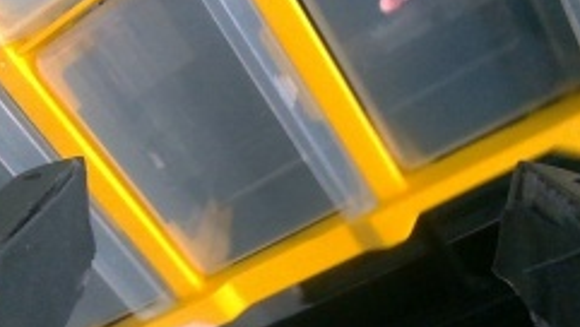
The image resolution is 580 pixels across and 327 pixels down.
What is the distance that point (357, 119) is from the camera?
192 millimetres

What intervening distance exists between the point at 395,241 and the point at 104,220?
0.116 meters

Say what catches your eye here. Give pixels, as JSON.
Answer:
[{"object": "closed clear drawers", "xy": [200, 140]}]

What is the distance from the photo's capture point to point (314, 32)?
0.597 ft

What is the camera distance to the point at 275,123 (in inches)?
7.68

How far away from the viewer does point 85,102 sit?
193mm

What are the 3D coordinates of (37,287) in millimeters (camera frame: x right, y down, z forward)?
(-37, 18, 73)

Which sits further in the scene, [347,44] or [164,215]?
[164,215]

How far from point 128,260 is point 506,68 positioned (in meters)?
0.164

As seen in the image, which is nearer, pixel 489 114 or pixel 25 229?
pixel 25 229

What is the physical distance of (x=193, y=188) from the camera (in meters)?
0.208

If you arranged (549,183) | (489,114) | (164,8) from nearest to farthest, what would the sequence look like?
(549,183), (164,8), (489,114)

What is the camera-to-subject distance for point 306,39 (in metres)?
0.180

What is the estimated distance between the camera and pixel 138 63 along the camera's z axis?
0.187m

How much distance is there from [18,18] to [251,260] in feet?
0.419

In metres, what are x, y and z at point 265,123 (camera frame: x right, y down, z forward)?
(-0.009, -0.015, 0.195)

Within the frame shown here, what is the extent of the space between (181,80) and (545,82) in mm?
130

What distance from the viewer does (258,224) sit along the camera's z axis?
0.215m
